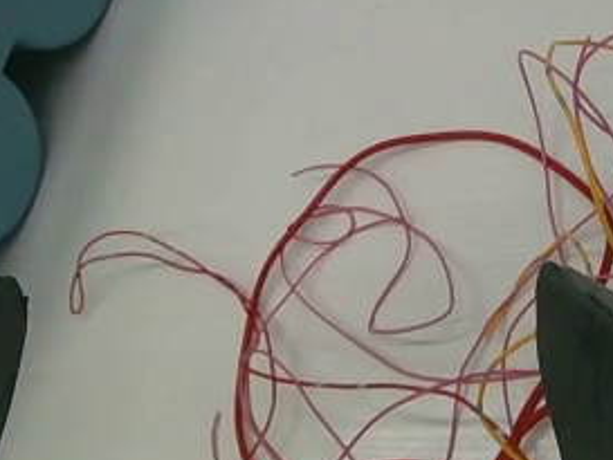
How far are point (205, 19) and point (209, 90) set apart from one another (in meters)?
0.047

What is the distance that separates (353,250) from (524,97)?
87 mm

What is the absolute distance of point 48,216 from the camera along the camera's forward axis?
0.472 metres

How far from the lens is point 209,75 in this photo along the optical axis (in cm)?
43.7

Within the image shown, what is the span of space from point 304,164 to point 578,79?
0.394 feet

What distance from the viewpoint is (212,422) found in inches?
14.15

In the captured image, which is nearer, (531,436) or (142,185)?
(531,436)

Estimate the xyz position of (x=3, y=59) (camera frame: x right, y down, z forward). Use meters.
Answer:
(-0.153, -0.086, 0.443)

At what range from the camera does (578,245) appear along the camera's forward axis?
0.297 meters

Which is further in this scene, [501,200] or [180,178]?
[180,178]

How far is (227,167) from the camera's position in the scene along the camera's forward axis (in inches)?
16.01

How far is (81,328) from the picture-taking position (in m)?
0.424

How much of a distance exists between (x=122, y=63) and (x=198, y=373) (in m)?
0.195

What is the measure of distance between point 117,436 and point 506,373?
17.7cm

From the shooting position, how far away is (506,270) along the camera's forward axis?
30.9 cm

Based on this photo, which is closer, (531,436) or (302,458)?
(531,436)

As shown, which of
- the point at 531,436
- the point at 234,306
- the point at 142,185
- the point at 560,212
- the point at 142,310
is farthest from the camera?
the point at 142,185

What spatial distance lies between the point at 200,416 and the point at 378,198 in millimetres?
113

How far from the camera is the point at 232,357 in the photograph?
0.365 meters

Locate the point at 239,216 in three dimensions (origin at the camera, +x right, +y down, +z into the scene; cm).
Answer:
(-3.0, -0.6, 39.2)

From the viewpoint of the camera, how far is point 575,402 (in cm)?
12.8

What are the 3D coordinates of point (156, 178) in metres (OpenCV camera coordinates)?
(-0.073, -0.025, 0.432)

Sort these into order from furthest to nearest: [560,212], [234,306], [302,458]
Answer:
[234,306]
[302,458]
[560,212]
